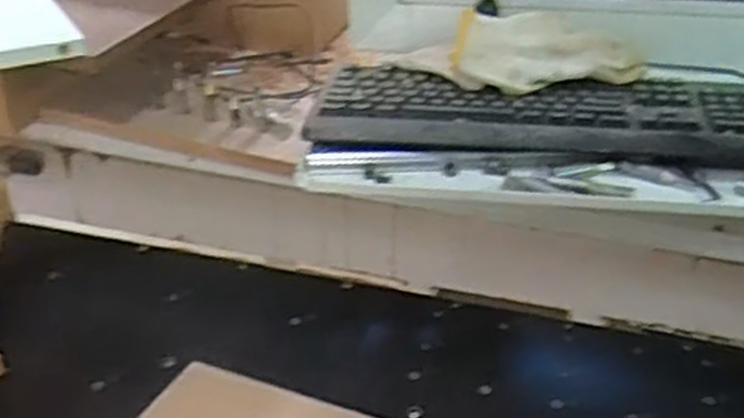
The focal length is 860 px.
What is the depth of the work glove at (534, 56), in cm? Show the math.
Endpoints: (449, 56), (643, 64)
Actual size: about 19.4 cm
Apparent size = sqrt((643 - 449)^2 + (64 - 56)^2) = 194 px
Distance = focal length * actual size / apparent size = 860 * 19.4 / 194 = 86.0 cm
